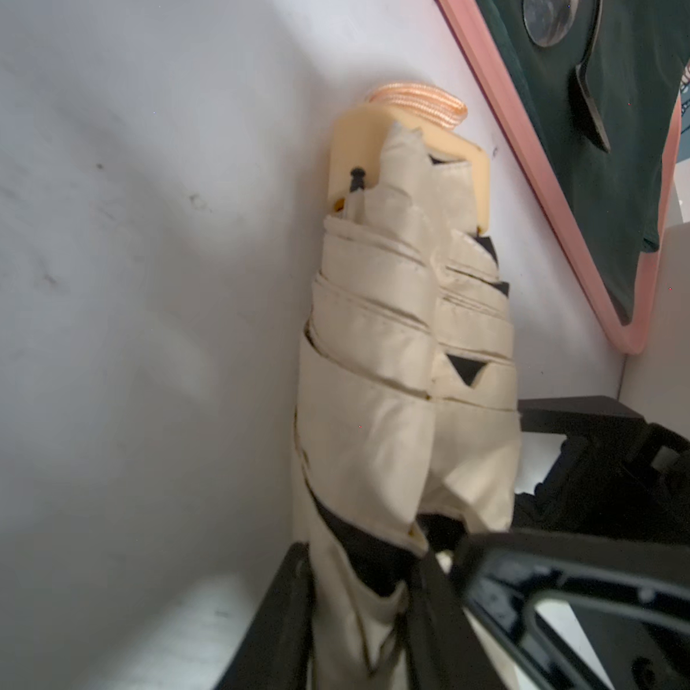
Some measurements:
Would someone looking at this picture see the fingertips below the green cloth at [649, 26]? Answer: Yes.
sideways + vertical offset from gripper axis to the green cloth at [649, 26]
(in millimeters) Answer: 224 mm to the right and 152 mm up.
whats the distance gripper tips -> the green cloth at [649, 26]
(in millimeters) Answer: 408 mm.
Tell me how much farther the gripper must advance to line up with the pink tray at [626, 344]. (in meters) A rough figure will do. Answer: 0.18 m.
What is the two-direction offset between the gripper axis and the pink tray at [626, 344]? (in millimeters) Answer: 188 mm to the right and 41 mm down.
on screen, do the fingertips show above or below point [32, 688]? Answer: Above.
